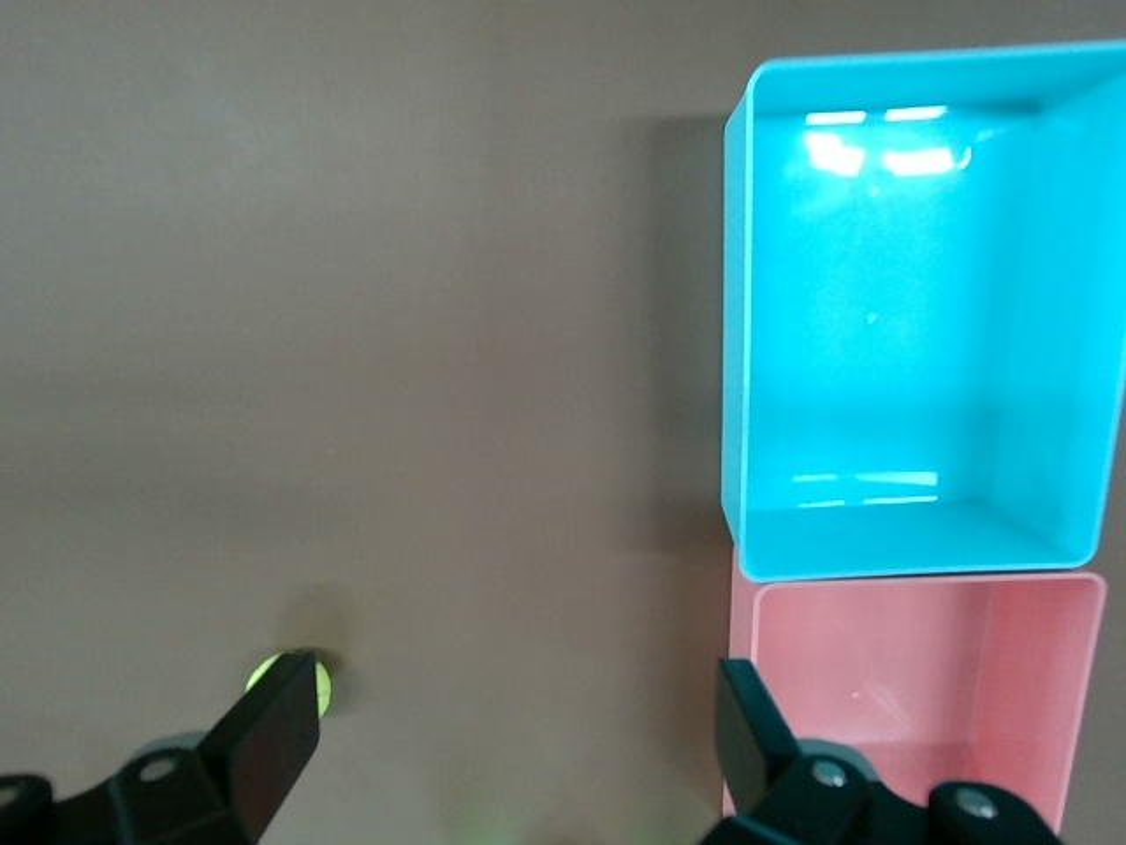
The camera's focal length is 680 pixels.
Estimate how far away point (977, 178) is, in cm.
48.7
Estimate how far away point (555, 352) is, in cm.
51.7
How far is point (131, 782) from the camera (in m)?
0.102
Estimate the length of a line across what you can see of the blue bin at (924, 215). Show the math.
Physical size: about 31.9 cm
Edges: (924, 53), (924, 573)
Apparent size = 573 - 53 = 520 px
